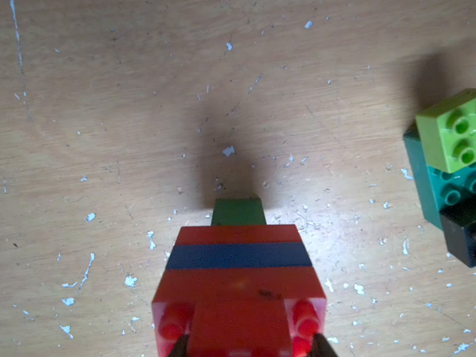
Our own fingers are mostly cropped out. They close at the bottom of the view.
**Question:** For the fingers to point straight at the teal bar located at (455, 185), how much horizontal and vertical travel is needed in mm?
**Answer:** right 132 mm and up 14 mm

**Question:** For this image, determine the depth of the teal bar located at (455, 185). [mm]
**Answer:** 172 mm

